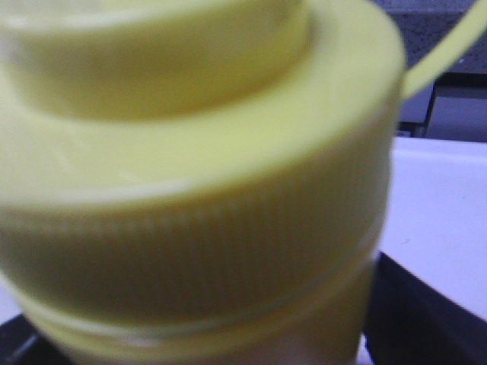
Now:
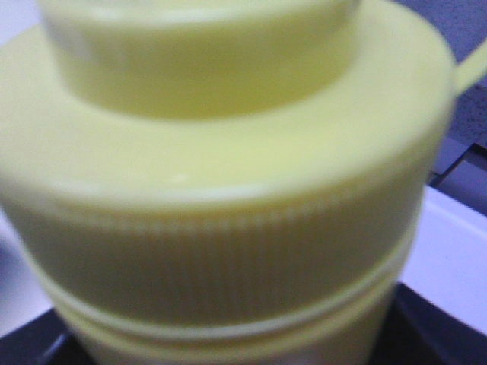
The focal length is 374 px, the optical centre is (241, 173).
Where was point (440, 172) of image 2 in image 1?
[421, 120]
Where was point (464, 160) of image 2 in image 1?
[439, 97]
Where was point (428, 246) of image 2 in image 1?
[439, 195]
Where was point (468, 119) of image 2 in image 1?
[416, 52]
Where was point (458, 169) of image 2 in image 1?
[437, 110]
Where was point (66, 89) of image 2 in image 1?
out of view
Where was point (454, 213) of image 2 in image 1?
[454, 153]
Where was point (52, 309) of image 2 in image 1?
on the gripper
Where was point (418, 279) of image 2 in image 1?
[441, 232]
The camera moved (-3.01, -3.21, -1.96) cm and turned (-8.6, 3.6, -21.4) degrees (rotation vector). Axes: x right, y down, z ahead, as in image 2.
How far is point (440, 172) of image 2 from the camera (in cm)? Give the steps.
Same point in image 1: (421, 120)
Lens distortion: small
Corrected for the turn = (421, 120) rotated by (8.6, -3.6, 21.4) degrees = (413, 130)
Parallax in y = 130 - 172 = -42 px
Pixels from centre = 130 - 173 = -43 px
Depth = (focal length * move down - pixels from centre * move ahead) / parallax = (374 * (-3.21) - (-43) * (-1.96)) / (-42) = (-1200.54 - 84.28) / (-42) = -1284.82 / (-42) = 30.6 cm
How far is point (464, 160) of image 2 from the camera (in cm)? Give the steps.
Same point in image 1: (439, 97)
Lens distortion: small
Corrected for the turn = (439, 97) rotated by (8.6, -3.6, 21.4) degrees = (439, 116)
Parallax in y = 116 - 160 = -44 px
Pixels from centre = 116 - 173 = -57 px
Depth = (focal length * move down - pixels from centre * move ahead) / parallax = (374 * (-3.21) - (-57) * (-1.96)) / (-44) = (-1200.54 - 111.72) / (-44) = -1312.26 / (-44) = 29.8 cm
